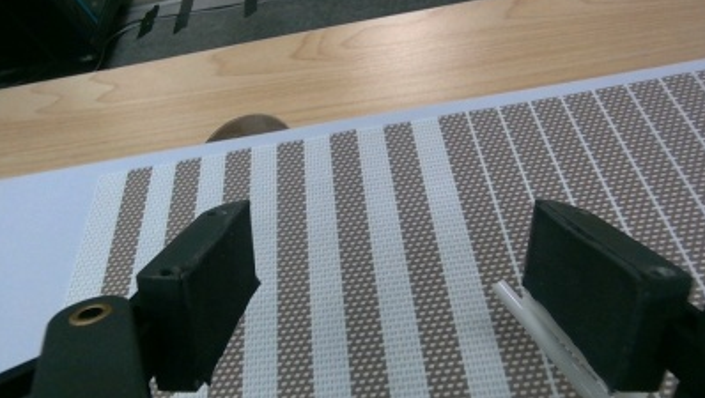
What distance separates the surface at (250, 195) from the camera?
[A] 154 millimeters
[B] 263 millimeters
A
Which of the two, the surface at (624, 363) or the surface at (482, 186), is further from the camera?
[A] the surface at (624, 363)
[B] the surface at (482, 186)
B
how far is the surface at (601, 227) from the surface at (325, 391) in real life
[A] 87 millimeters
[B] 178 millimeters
A
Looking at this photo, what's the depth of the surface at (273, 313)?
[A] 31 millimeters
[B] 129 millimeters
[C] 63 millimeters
B
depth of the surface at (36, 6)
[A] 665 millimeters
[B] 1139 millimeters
B
